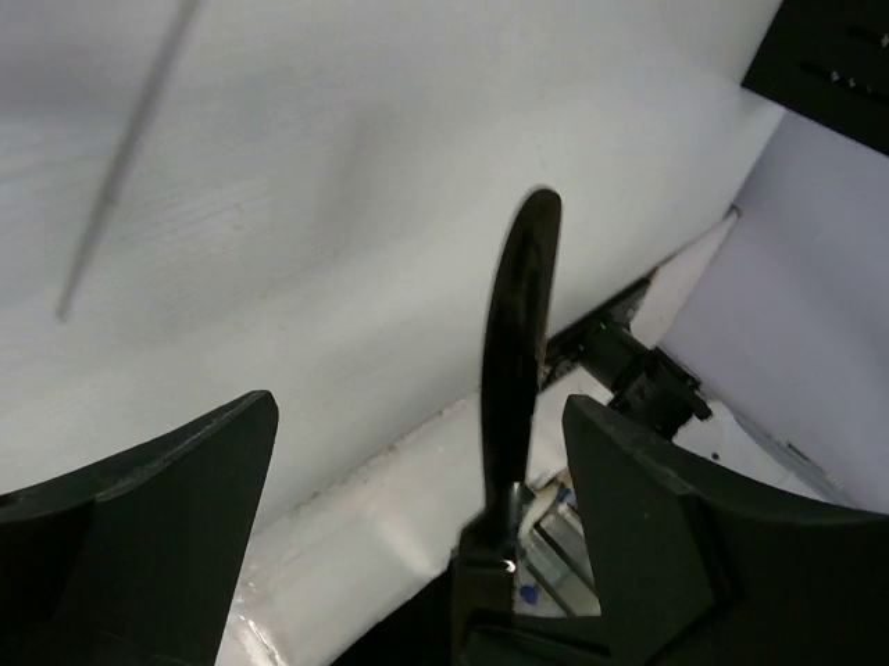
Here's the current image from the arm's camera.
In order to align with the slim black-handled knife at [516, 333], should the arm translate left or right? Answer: right
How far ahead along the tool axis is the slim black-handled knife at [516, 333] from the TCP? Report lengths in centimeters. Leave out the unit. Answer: 2.3
